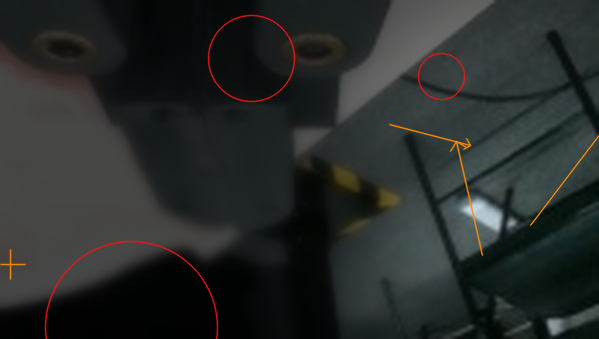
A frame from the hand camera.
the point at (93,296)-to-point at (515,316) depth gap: 3.5 ft
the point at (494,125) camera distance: 6.1 ft
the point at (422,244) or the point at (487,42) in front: the point at (487,42)
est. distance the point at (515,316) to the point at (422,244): 1.9 ft
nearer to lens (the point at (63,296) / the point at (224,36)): the point at (224,36)
